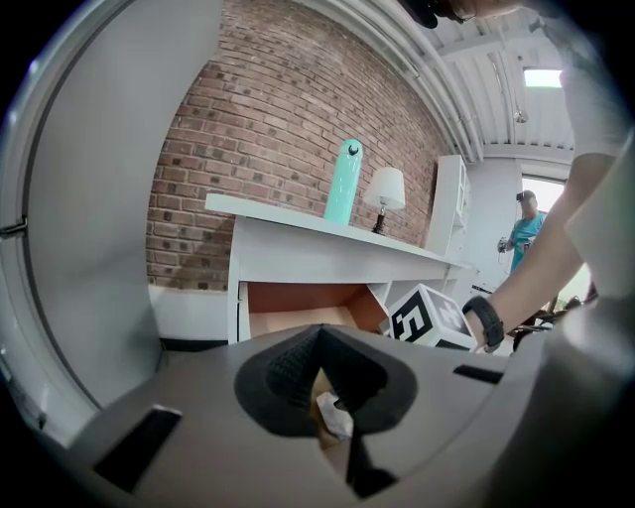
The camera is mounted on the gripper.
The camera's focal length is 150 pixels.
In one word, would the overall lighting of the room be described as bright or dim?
Bright
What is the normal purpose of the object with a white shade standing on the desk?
Providing light
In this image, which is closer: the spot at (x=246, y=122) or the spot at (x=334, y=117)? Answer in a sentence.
The nearer to the camera, of the spot at (x=246, y=122) and the spot at (x=334, y=117), is the spot at (x=246, y=122).
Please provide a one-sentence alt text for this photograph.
A wide-angle view from a gripper shows a white desk with an open drawer, a teal bottle and a lamp in front of a brick wall.
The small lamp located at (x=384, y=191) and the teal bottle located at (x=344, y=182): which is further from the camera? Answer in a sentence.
Ranking the small lamp located at (x=384, y=191) and the teal bottle located at (x=344, y=182) by depth, the farther comes out as the small lamp.
